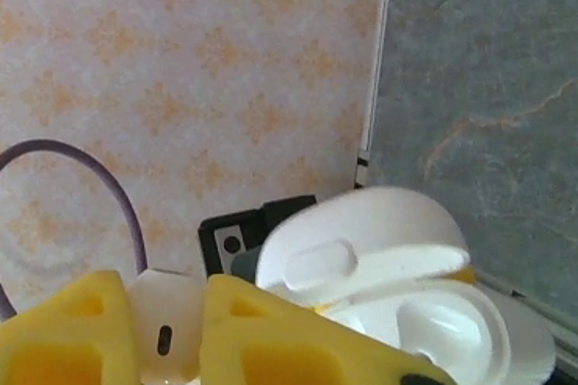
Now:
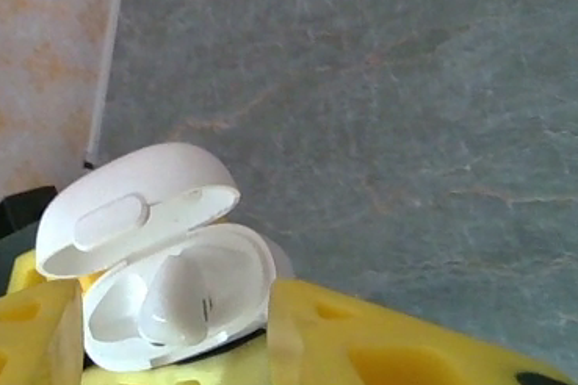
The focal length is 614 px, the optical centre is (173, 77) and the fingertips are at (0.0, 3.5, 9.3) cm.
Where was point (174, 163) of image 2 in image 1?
[394, 213]
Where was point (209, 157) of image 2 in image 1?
[434, 210]
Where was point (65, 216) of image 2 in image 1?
[280, 251]
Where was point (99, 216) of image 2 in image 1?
[307, 258]
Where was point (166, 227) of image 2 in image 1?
[391, 273]
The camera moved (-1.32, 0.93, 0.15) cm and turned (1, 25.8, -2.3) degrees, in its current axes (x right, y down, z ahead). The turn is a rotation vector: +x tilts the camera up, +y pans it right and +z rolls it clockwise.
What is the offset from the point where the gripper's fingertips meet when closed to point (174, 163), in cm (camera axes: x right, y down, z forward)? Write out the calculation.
Match in image 1: (394, 213)
Lens distortion: small
With the camera's turn undone = (394, 213) rotated by (-1, -25.8, 2.3) degrees = (103, 220)
Shift in x = 103 - 174 = -71 px
Pixels from centre = 103 - 173 = -70 px
Depth = (focal length * move right - pixels from centre * move ahead) / shift = (614 * (-1.32) - (-70) * 0.15) / (-71) = (-810.48 - (-10.5)) / (-71) = -799.98 / (-71) = 11.3 cm
Right of the camera = (x - centre x) * depth / focal length = (174 - 173) * 11.3 / 614 = 0.0 cm
Down from the camera = (y - centre y) * depth / focal length = (163 - 77) * 11.3 / 614 = 1.6 cm
Offset = (right, down, depth) - fingertips = (0.0, 1.6, 11.3) - (0.0, 3.5, 9.3) = (0.0, -1.9, 2.0) cm
Between the fingers? no
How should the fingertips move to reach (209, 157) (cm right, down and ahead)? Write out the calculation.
Match in image 1: (434, 210)
Lens distortion: small
With the camera's turn undone = (434, 210) rotated by (-1, -25.8, 2.3) degrees = (139, 215)
Shift in x = 139 - 209 = -70 px
Pixels from centre = 139 - 173 = -34 px
Depth = (focal length * move right - pixels from centre * move ahead) / shift = (614 * (-1.32) - (-34) * 0.15) / (-70) = (-810.48 - (-5.1)) / (-70) = -805.38 / (-70) = 11.5 cm
Right of the camera = (x - centre x) * depth / focal length = (209 - 173) * 11.5 / 614 = 0.7 cm
Down from the camera = (y - centre y) * depth / focal length = (157 - 77) * 11.5 / 614 = 1.5 cm
Offset = (right, down, depth) - fingertips = (0.7, 1.5, 11.5) - (0.0, 3.5, 9.3) = (0.7, -2.0, 2.2) cm
Between the fingers? no
